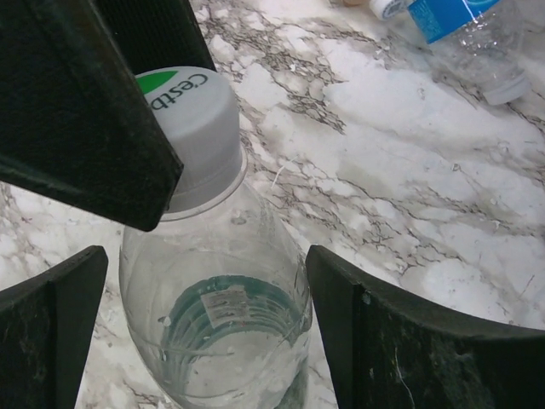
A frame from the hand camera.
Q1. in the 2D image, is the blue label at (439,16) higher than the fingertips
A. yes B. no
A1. A

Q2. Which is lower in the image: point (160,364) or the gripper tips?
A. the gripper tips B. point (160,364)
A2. B

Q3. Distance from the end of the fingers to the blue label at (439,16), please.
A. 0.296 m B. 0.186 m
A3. A

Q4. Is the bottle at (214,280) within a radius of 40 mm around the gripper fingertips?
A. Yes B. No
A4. B

